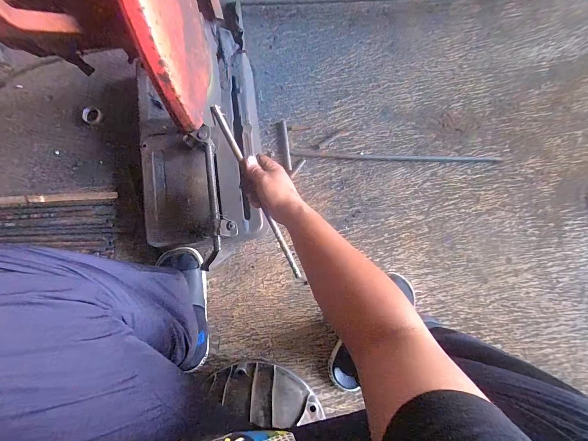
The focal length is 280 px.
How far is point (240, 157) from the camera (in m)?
0.494
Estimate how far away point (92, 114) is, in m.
0.686
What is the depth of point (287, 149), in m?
0.673
